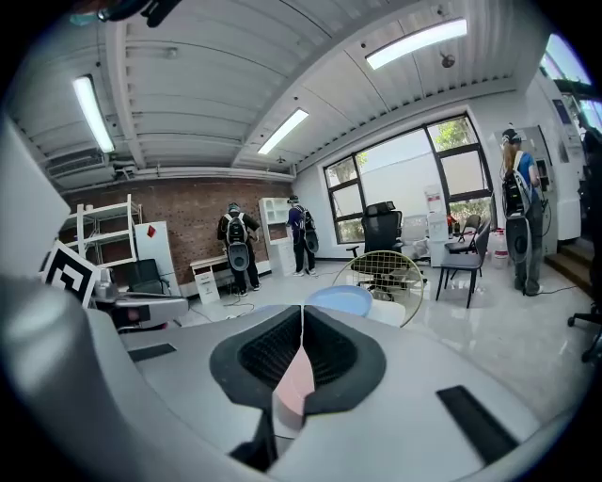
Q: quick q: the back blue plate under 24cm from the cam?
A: no
